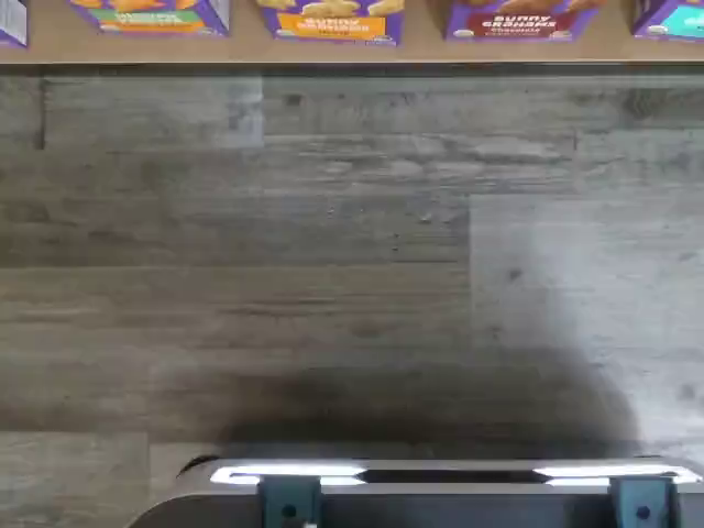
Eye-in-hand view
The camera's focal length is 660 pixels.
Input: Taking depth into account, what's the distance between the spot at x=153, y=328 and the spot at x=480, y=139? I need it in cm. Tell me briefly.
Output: Just about 45.2 centimetres.
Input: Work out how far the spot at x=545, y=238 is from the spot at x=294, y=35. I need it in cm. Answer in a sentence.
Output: That's roughly 36.6 centimetres.
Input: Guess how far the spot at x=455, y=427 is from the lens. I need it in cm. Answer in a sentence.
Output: That's 79.1 centimetres.
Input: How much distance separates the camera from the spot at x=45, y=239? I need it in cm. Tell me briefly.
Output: Estimated at 80.2 centimetres.
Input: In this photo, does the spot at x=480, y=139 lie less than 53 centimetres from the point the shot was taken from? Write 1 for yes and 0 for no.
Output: 0
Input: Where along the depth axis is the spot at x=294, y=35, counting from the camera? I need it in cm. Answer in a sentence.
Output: The depth is 70.4 centimetres.
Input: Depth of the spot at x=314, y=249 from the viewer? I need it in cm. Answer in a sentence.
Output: It's 79.4 centimetres away.
